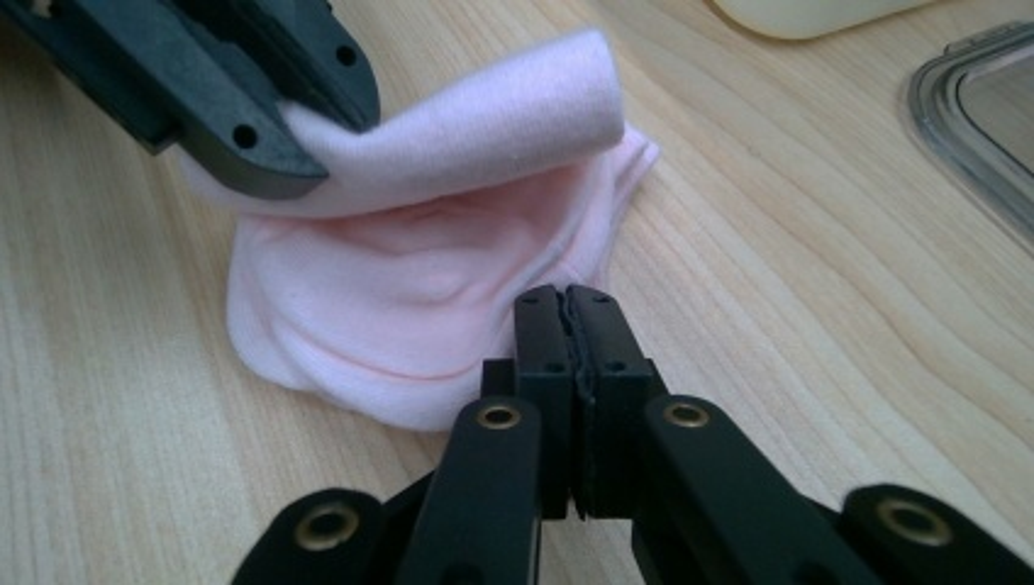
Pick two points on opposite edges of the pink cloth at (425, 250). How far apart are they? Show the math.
True span ≈ 9.8 cm
Endpoints: (227, 303), (627, 197)
Span in the image = √((627 - 227)² + (303 - 197)²) = 414 px
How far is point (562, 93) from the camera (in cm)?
7.9
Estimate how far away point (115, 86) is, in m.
0.070
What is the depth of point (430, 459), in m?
0.104
